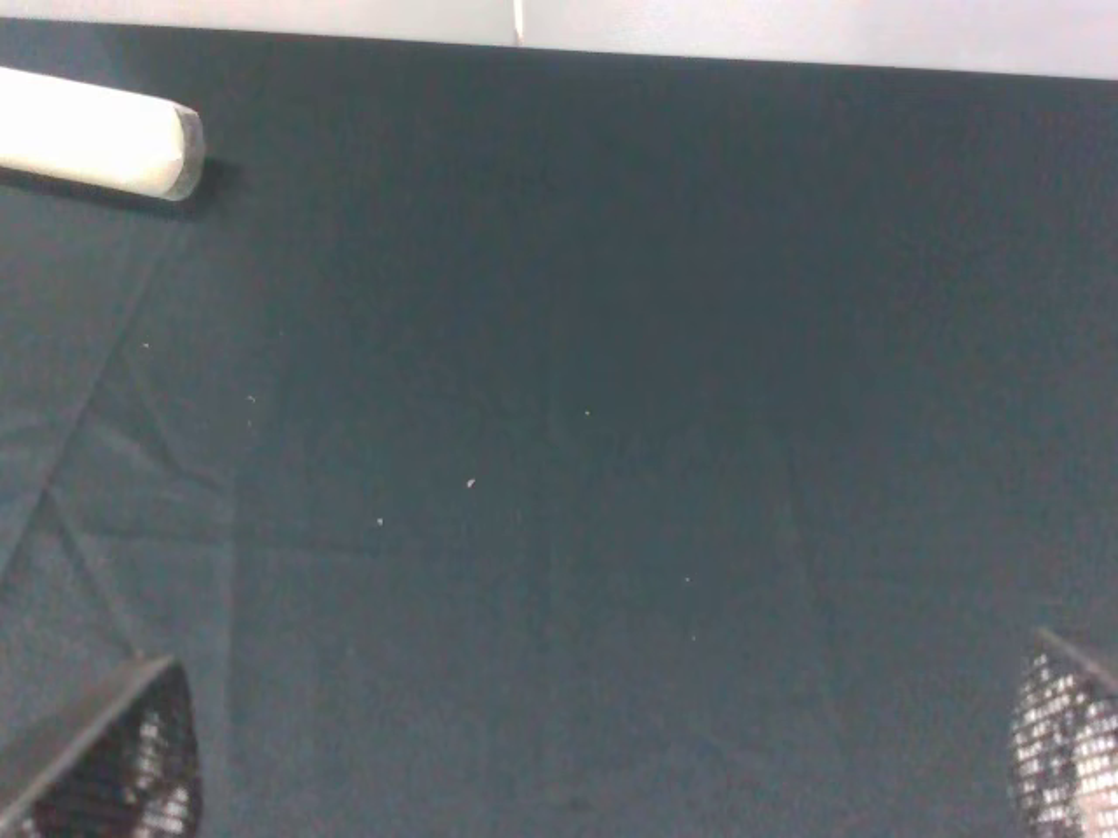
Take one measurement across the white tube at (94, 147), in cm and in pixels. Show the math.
Actual size: about 4.8 cm
Edges: (88, 182), (107, 88)
Apparent size = sqrt((107 - 88)^2 + (182 - 88)^2) = 96 px
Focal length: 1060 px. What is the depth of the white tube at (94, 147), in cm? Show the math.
Distance = focal length * actual size / apparent size = 1060 * 4.8 / 96 = 53.0 cm
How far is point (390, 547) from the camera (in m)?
0.425
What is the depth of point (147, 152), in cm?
53.0
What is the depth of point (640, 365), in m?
0.486
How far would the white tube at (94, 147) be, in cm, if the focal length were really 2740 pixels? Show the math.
Distance = focal length * actual size / apparent size = 2740 * 4.8 / 96 = 137.0 cm
